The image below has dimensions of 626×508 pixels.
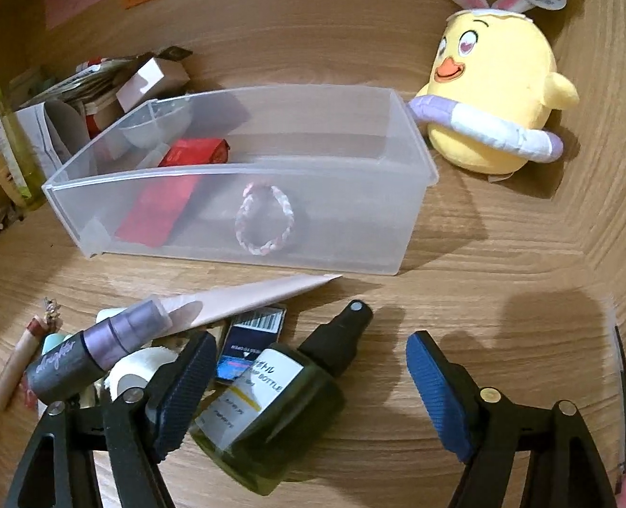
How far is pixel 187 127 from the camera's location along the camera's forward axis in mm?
275

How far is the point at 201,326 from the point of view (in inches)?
5.74

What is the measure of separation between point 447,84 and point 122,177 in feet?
0.871

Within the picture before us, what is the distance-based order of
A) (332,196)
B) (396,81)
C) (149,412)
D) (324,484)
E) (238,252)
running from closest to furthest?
(149,412), (324,484), (332,196), (238,252), (396,81)

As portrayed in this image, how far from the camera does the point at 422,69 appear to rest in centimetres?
30.3

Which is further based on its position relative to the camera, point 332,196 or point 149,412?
point 332,196

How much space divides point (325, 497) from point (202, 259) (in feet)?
0.537

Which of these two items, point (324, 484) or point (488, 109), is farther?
point (488, 109)

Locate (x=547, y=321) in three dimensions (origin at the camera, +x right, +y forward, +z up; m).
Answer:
(0.157, 0.147, -0.045)

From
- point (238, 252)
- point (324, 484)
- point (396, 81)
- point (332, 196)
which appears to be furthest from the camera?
point (396, 81)

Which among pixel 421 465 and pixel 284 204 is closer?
pixel 421 465

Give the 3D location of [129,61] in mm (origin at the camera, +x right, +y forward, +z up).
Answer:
(-232, 258, 246)

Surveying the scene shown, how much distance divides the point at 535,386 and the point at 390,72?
0.362 metres

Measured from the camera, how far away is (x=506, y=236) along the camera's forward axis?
204 millimetres

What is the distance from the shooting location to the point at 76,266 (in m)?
0.196

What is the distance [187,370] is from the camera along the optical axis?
0.081 meters

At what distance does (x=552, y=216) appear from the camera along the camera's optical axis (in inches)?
8.78

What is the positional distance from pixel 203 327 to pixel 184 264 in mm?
66

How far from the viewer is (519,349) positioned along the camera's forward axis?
0.138 m

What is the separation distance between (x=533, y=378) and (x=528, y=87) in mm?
218

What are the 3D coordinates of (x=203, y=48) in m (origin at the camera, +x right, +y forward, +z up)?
(-0.143, 0.300, 0.272)

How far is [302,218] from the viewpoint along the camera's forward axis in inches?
6.06

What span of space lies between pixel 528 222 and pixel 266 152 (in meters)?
0.269
